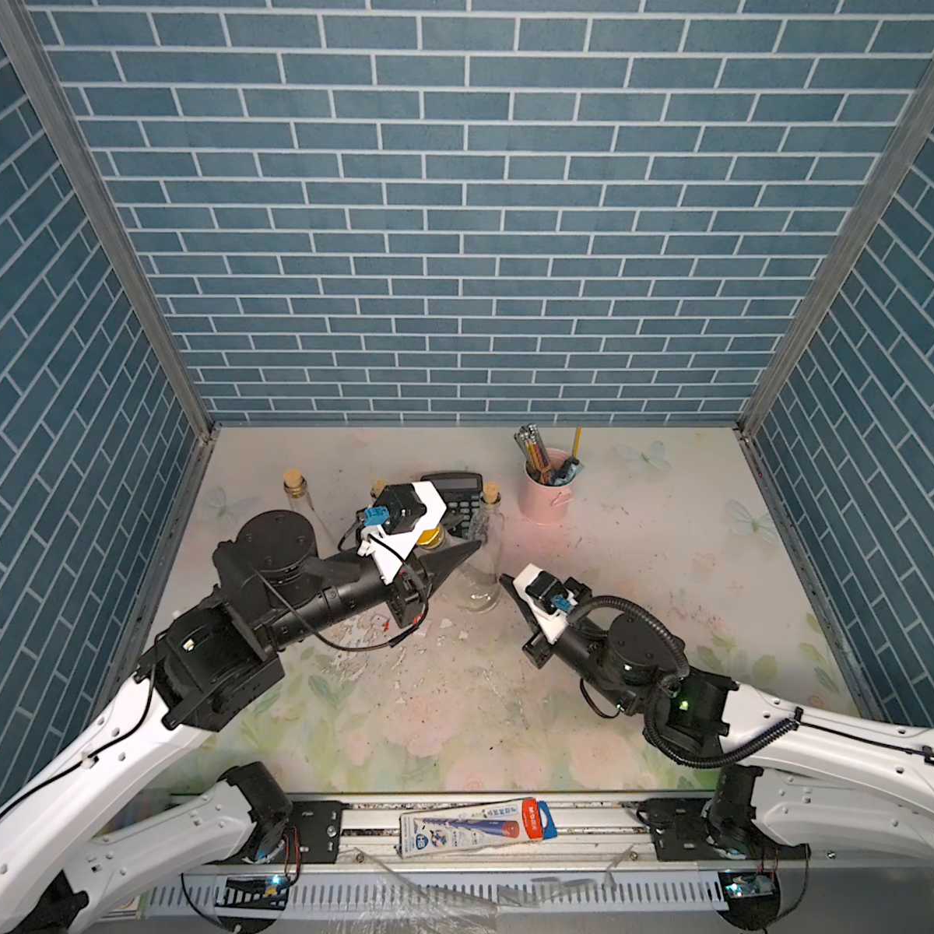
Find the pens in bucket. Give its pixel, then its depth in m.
(528, 437), 0.972 m
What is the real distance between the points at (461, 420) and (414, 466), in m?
0.180
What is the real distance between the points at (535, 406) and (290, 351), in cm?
51.8
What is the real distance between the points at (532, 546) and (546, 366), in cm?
36.6
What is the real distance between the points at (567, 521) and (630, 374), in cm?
34.0
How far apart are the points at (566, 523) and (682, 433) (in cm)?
36.6
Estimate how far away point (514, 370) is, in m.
1.159
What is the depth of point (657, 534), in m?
1.064
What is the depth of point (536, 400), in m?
1.220
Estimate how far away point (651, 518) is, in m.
1.090
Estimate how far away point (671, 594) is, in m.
0.984
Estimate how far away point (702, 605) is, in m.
0.969
